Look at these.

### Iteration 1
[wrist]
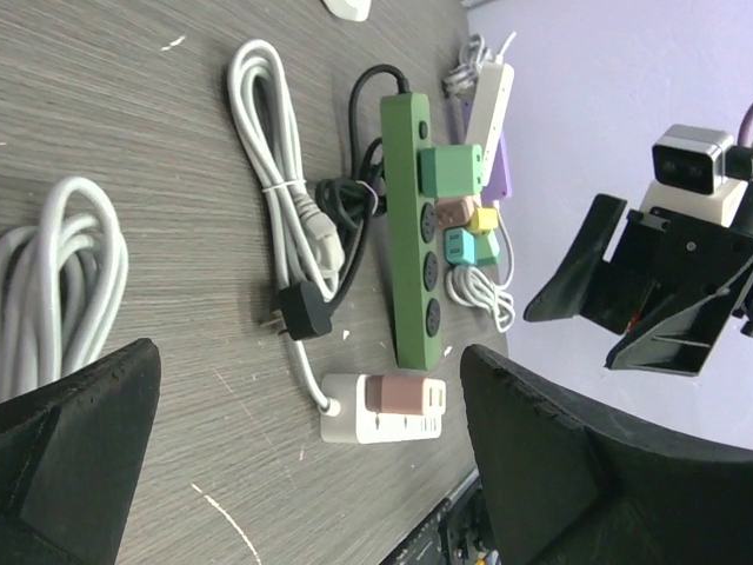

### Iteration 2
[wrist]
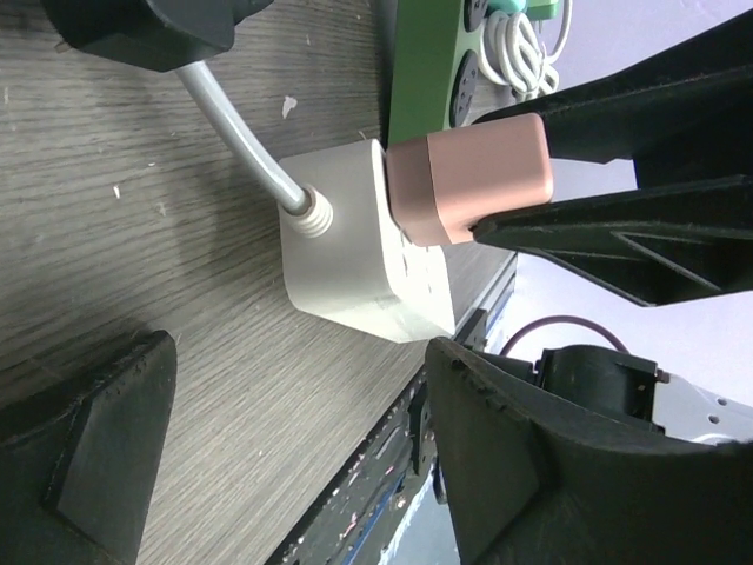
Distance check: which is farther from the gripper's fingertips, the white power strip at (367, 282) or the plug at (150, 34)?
the plug

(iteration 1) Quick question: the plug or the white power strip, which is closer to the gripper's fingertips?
the plug

